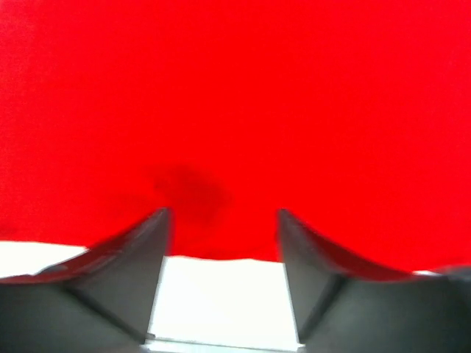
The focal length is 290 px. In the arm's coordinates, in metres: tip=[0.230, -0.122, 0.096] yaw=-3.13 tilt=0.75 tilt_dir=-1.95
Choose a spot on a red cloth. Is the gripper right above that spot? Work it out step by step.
Red cloth: pixel (226, 113)
Where the gripper would land: (198, 186)
Offset right in the image ~ 0.019 m
Offset up in the image ~ 0.051 m
Image right, in the arm's axes = (cos(yaw), sin(yaw)) = (cos(-3.13), sin(-3.13)) = (-1.000, -0.012)
Image up, in the arm's axes = (-sin(yaw), cos(yaw)) = (0.012, -1.000)
Move = offset right * image right + offset up * image up = 0.019 * (-1.000, -0.012) + 0.051 * (0.012, -1.000) = (-0.018, -0.051) m
Target = tip + move = (0.230, -0.122) + (-0.018, -0.051) = (0.212, -0.173) m
Length of the move = sqrt((-0.018)**2 + (-0.051)**2) = 0.054 m
Lined up (within 0.02 m)? 0.054 >= 0.02, so no
